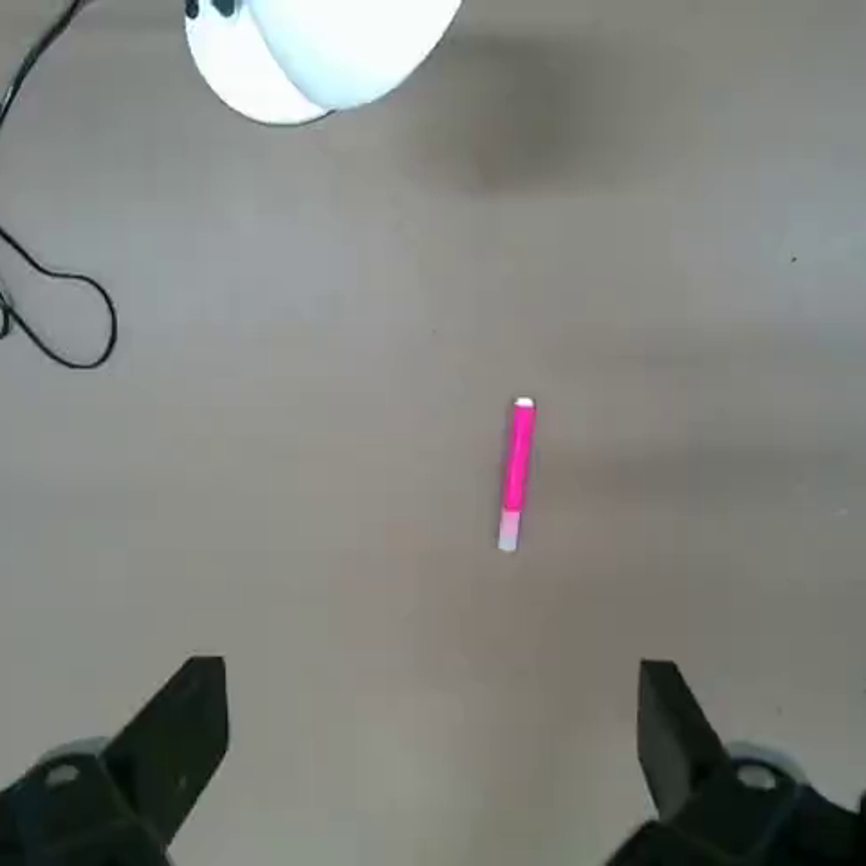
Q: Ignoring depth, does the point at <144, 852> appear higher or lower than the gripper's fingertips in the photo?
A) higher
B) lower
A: B
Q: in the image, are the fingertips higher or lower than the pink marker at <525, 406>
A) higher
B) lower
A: B
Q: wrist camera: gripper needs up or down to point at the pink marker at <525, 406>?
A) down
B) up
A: B
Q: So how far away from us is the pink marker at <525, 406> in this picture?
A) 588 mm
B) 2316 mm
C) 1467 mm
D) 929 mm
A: A
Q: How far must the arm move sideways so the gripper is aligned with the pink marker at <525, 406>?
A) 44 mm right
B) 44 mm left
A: A
